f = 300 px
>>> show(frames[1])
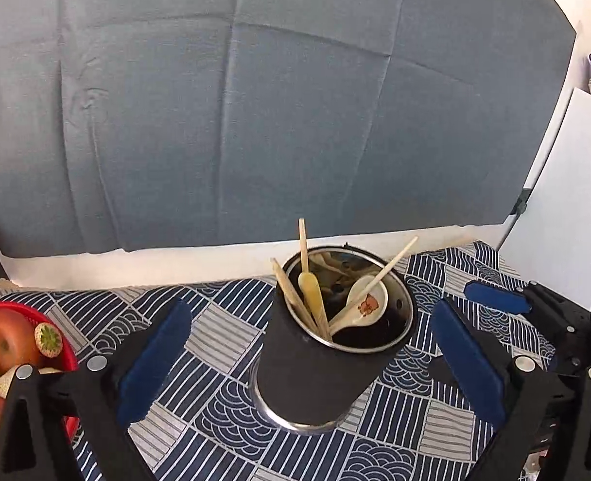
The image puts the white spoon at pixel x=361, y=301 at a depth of 25.3 cm.
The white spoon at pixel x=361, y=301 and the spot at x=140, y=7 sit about 36.1 cm from each other.
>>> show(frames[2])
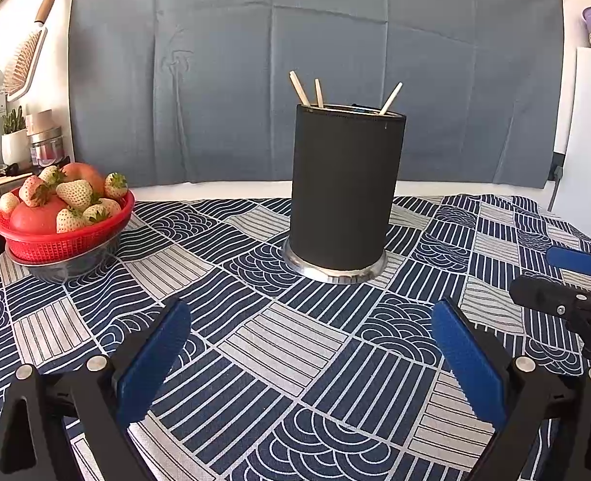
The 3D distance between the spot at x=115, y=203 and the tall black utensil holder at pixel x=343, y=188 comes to 23.6 cm.
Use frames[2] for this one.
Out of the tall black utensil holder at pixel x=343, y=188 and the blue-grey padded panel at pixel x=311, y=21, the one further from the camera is the blue-grey padded panel.
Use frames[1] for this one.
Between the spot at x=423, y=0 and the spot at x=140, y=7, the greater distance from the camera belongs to the spot at x=423, y=0.
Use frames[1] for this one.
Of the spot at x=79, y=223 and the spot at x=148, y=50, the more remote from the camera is the spot at x=79, y=223.
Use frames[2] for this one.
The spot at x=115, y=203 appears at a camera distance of 27.8 cm.
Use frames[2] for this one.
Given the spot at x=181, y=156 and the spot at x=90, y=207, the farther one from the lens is the spot at x=181, y=156.
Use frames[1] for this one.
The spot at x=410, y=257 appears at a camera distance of 52.1 cm.
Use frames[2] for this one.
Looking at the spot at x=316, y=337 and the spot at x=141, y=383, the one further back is the spot at x=316, y=337.
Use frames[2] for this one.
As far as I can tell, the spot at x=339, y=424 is 15.9 cm from the camera.
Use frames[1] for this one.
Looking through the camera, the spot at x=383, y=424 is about 27.6 cm away.
